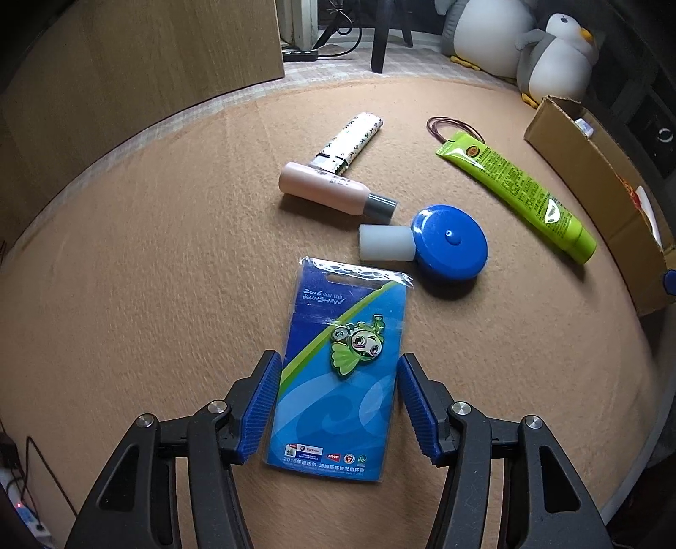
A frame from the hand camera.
Where would the green tube be in the camera's coordinate system (x right, y up, z backward)? Give x, y, z in m.
Answer:
(0.141, 0.076, -0.157)
Along the camera axes (x right, y up, z backward), how far is the blue pin card from the camera in each direction? Give signed values in m.
Answer:
(0.000, -0.043, -0.114)
